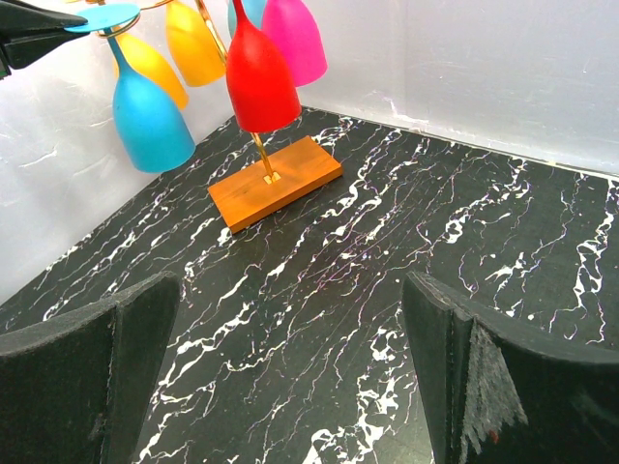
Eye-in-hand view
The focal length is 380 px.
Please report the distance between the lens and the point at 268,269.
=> 0.555 metres
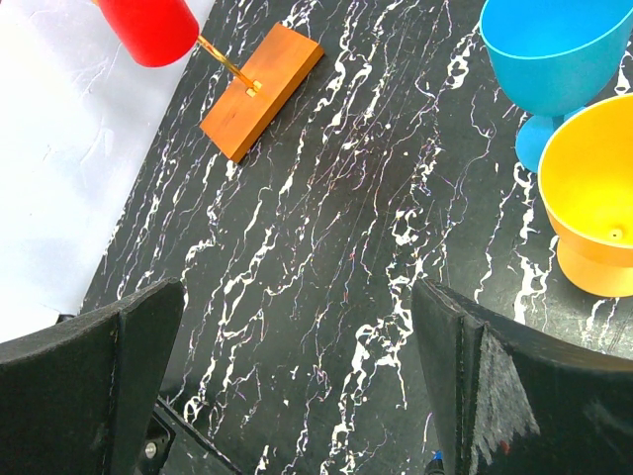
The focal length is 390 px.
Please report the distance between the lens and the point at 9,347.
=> 0.078 metres
